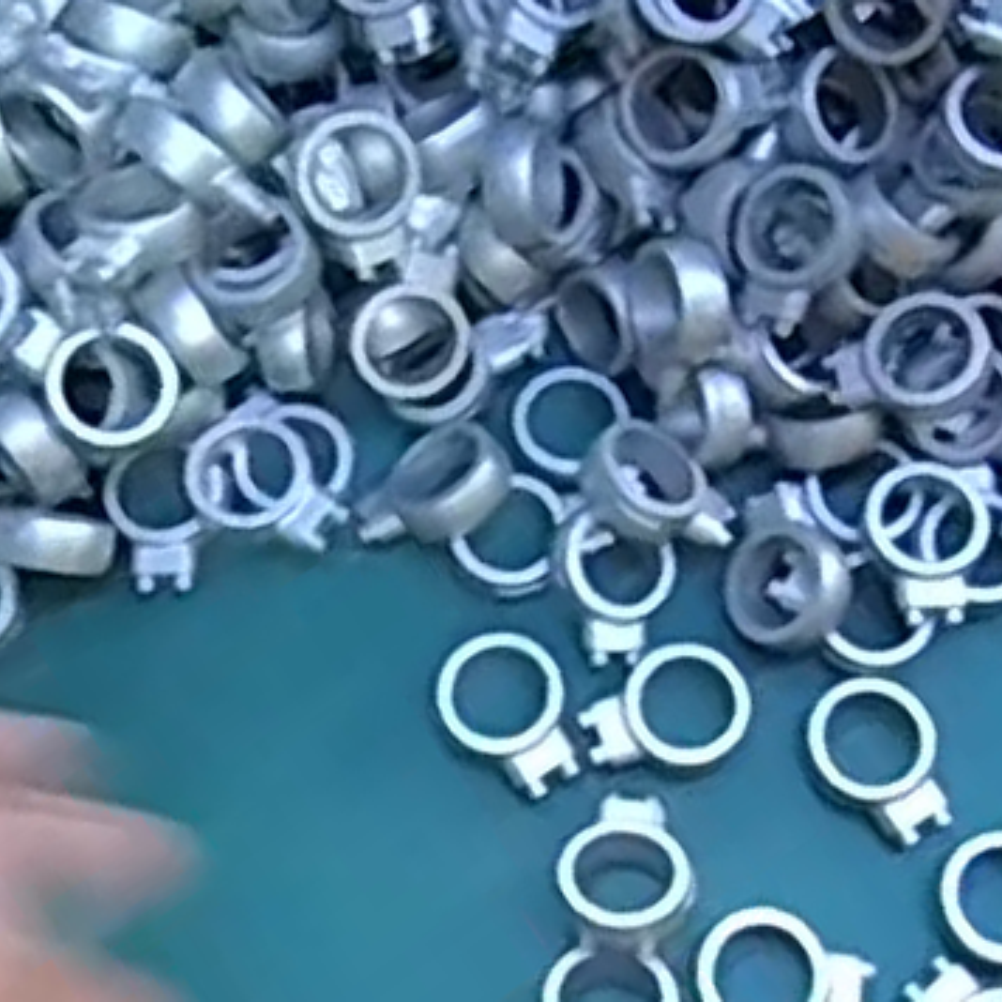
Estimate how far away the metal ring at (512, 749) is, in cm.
35.7
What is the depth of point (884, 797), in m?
0.35
